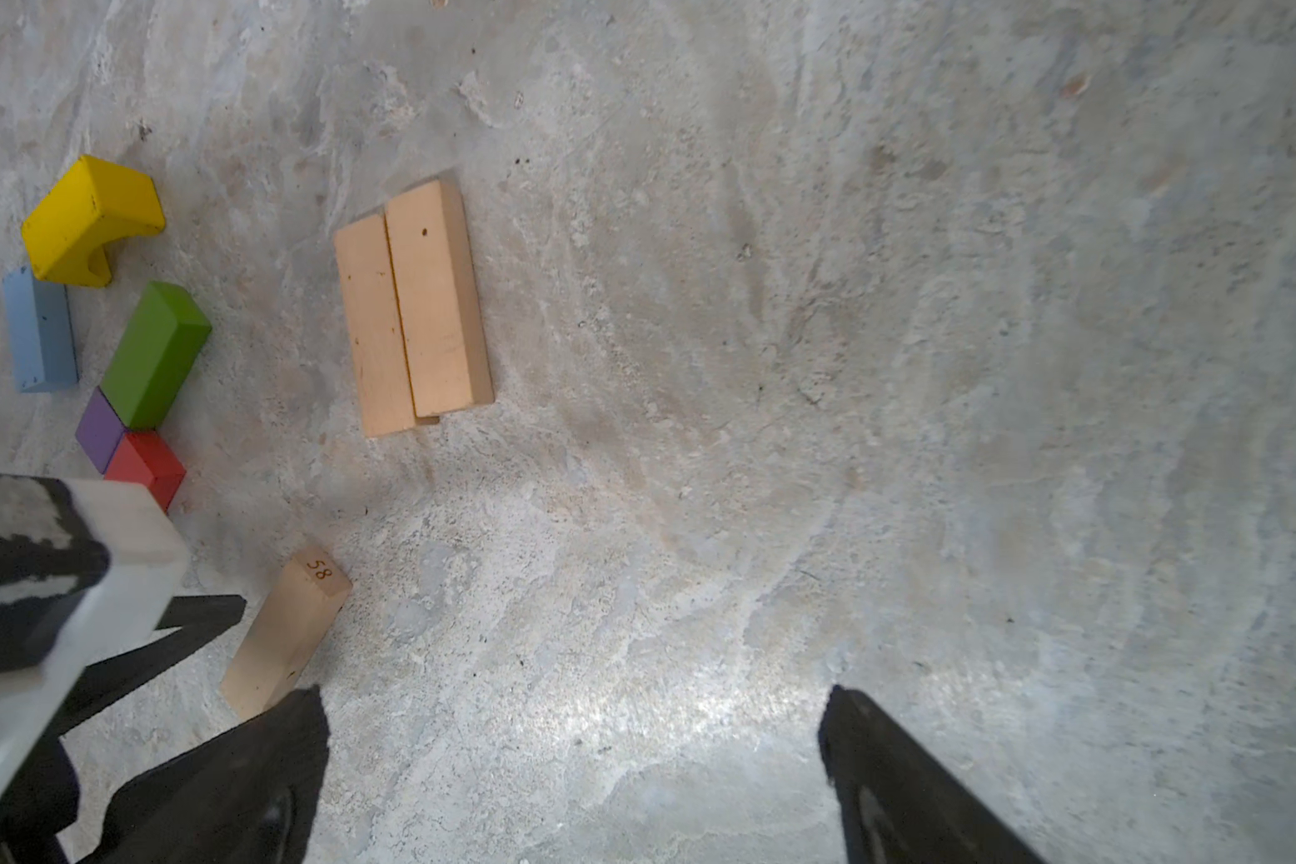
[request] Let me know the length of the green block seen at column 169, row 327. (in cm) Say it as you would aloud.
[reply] Six centimetres.
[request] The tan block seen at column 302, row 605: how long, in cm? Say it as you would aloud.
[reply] Eight centimetres.
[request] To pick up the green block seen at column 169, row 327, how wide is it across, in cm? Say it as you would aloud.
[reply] Three centimetres.
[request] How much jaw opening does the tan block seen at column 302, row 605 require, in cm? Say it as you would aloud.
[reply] Three centimetres.
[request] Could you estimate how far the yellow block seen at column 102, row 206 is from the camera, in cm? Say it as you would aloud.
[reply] Twenty-five centimetres.
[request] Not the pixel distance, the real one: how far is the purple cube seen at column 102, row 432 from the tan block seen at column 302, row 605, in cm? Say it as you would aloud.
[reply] Fourteen centimetres.
